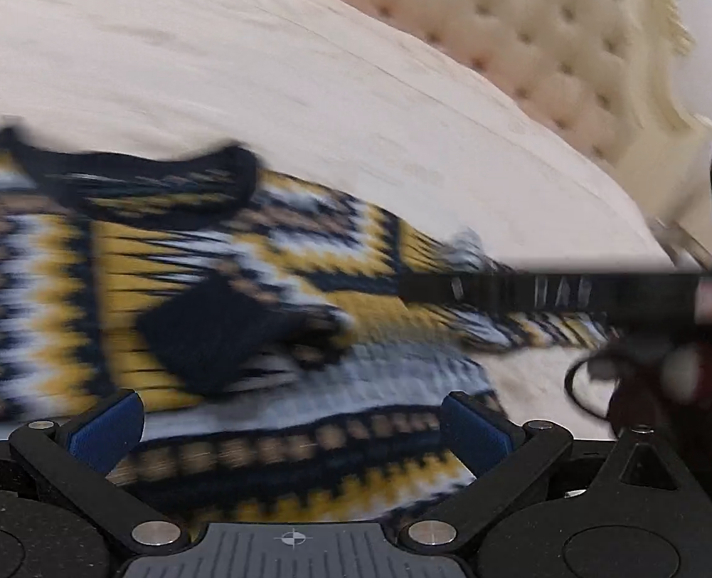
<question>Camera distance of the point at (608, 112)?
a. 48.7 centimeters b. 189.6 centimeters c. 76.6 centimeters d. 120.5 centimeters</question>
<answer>d. 120.5 centimeters</answer>
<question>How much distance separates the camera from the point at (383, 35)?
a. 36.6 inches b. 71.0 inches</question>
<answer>a. 36.6 inches</answer>
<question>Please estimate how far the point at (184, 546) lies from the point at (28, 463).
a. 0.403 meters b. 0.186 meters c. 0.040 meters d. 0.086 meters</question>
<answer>c. 0.040 meters</answer>
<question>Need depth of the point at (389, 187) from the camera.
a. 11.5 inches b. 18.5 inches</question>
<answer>b. 18.5 inches</answer>
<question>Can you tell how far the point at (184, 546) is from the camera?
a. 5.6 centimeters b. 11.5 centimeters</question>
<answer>a. 5.6 centimeters</answer>
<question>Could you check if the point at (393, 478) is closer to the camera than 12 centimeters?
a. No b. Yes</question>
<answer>a. No</answer>
